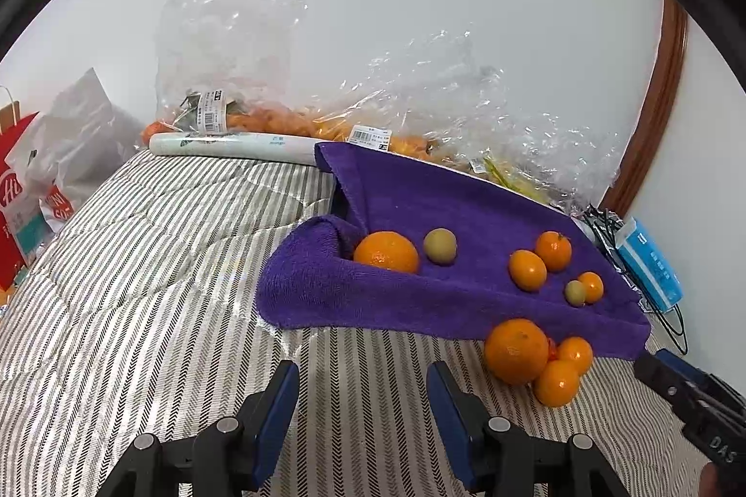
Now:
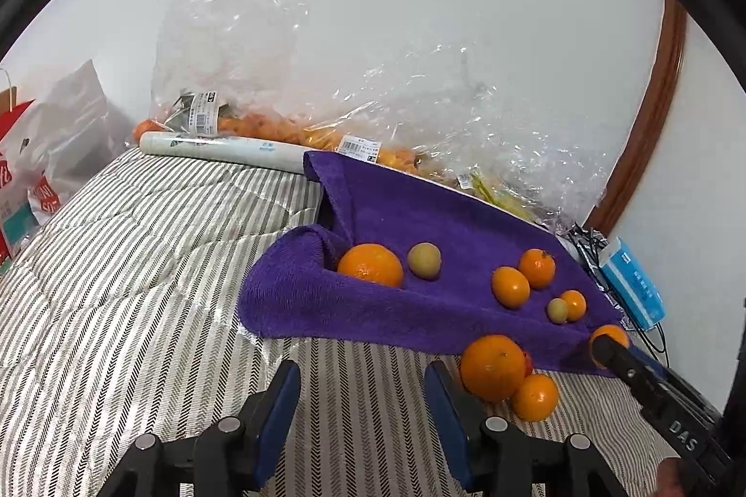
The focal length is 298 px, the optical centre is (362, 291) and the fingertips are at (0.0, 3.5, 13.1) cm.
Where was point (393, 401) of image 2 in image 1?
[413, 389]
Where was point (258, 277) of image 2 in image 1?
[274, 269]
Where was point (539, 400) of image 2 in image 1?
[560, 385]
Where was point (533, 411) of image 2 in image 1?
[554, 396]
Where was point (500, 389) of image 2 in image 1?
[523, 373]
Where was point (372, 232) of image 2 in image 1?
[386, 220]
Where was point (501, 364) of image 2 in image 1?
[523, 347]
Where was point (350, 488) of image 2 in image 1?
[371, 478]
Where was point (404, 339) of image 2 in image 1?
[422, 326]
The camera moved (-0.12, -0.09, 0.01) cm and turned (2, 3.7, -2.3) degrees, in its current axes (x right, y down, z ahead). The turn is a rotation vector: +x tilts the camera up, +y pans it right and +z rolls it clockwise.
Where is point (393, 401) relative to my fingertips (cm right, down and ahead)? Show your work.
Same point in image 1: (413, 389)
Lens distortion: small
Corrected for the turn = (413, 389) rotated by (-2, -3.7, 2.3) degrees = (390, 401)
Disparity in x = 390 - 393 = -3 px, too small to triangulate
Estimated depth ≈ 15.2 cm
Right of the camera ≈ 1.6 cm
Down from the camera ≈ 5.9 cm
Offset = (right, down, depth) - fingertips = (1.6, 5.9, 15.2) - (0.0, 3.5, 13.1) = (1.6, 2.4, 2.1) cm
Would the fingertips close on that exact spot? no
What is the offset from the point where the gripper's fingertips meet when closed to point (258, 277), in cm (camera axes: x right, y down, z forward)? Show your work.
Same point in image 1: (274, 269)
Lens distortion: small
Corrected for the turn = (274, 269) rotated by (-2, -3.7, 2.3) degrees = (254, 275)
Disparity in x = 254 - 258 = -4 px, too small to triangulate
Estimated depth ≈ 15.2 cm
Right of the camera ≈ -5.6 cm
Down from the camera ≈ -0.7 cm
Offset = (right, down, depth) - fingertips = (-5.6, -0.7, 15.2) - (0.0, 3.5, 13.1) = (-5.6, -4.2, 2.1) cm
Would the fingertips close on that exact spot? no
